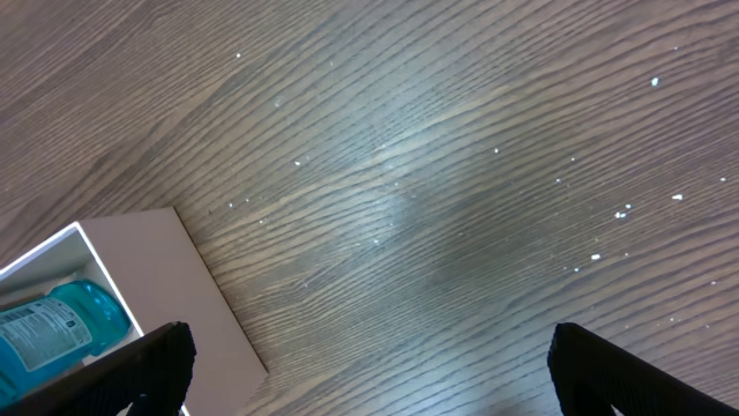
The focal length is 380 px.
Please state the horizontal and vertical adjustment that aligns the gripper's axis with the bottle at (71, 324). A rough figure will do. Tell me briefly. Go 26 centimetres to the left and 16 centimetres down.
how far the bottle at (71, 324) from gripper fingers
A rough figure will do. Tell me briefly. About 36 centimetres.
